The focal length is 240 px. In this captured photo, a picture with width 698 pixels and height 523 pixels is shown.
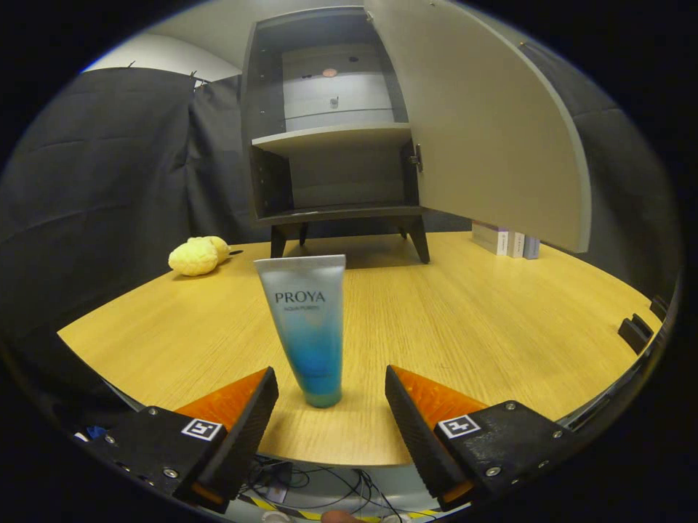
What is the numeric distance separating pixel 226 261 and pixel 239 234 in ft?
1.023

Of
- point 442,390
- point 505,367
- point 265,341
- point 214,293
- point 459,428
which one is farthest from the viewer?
point 214,293

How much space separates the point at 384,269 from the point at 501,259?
268 mm

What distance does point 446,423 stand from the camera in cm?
6.6

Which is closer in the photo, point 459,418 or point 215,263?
point 459,418

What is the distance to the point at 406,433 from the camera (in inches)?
3.31

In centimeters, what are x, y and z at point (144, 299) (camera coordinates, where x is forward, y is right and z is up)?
(34.6, -41.5, -8.4)

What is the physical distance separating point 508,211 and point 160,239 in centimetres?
105.7

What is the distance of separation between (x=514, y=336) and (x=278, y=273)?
0.249m

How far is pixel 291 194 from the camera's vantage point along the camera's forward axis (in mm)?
638

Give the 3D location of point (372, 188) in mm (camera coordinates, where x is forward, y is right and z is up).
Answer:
(638, 68, 235)

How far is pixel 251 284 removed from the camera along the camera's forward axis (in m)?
0.429

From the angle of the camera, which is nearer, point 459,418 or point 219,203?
point 459,418

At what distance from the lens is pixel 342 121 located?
1.957 ft

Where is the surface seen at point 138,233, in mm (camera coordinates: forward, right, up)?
(645, -804, 137)

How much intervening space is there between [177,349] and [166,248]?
0.800 m

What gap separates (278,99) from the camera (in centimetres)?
52.8

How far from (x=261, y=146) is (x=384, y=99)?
44.8 cm

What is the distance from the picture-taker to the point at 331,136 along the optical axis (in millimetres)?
407

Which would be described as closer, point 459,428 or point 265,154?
point 459,428

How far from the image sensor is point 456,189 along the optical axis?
25.5 centimetres

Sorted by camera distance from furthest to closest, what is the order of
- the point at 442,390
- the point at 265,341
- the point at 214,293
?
the point at 214,293, the point at 265,341, the point at 442,390

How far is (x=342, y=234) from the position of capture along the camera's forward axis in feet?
2.646
